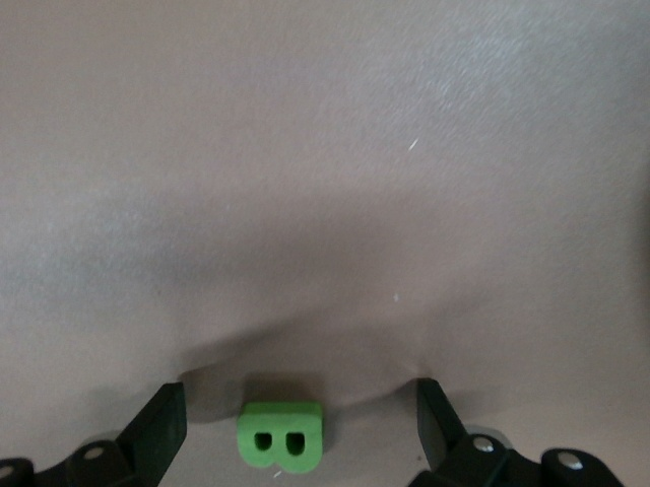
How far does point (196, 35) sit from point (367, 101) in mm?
59

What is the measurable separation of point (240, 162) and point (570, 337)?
0.131m

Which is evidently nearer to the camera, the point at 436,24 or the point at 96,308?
the point at 436,24

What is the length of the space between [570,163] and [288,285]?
103mm

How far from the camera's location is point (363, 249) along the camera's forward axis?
13.6 cm

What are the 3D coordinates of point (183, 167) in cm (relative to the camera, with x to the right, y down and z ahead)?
(-4.9, -2.6, 13.3)

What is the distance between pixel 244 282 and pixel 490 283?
8.6cm

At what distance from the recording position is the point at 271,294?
140 mm

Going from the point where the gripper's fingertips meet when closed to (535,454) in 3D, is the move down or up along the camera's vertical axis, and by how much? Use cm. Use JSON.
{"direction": "down", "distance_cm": 1.9}

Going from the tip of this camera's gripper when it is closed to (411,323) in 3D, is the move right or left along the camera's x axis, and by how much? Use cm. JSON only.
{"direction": "right", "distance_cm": 4.1}

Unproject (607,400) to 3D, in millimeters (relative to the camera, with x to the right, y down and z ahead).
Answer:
(102, 57, 142)

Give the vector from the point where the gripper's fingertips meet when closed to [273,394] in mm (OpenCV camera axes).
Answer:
(-9, -4, -17)

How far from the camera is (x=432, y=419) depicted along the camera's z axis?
0.412ft

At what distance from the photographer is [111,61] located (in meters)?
0.128

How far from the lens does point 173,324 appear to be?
0.144 meters

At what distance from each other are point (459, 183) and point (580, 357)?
7.7 centimetres

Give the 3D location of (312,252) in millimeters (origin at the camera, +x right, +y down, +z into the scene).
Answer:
(-5, 2, 137)

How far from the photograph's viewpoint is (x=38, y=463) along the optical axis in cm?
15.6

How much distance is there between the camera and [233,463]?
15.3cm

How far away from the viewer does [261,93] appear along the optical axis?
128mm

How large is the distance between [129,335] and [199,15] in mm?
114

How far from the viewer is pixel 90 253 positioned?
14.0 cm

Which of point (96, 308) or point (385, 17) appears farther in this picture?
point (96, 308)

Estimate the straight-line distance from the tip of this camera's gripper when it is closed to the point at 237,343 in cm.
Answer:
3.8
